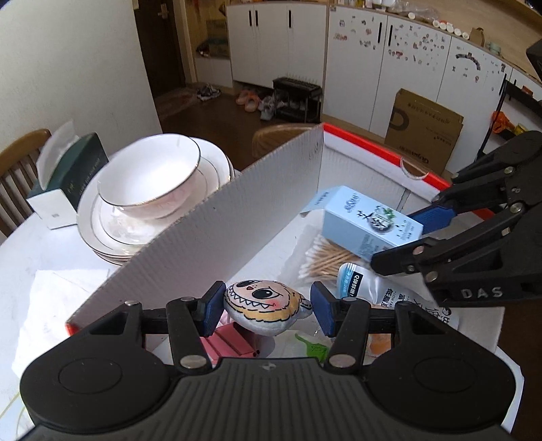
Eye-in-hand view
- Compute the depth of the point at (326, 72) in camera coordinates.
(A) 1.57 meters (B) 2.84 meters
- A
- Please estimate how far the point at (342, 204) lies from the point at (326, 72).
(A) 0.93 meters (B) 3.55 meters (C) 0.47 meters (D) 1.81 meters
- D
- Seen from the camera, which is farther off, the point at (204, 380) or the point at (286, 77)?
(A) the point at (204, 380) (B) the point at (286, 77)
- B
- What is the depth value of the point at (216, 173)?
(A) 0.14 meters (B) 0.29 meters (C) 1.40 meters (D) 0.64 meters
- B
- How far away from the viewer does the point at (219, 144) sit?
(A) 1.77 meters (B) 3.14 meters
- A
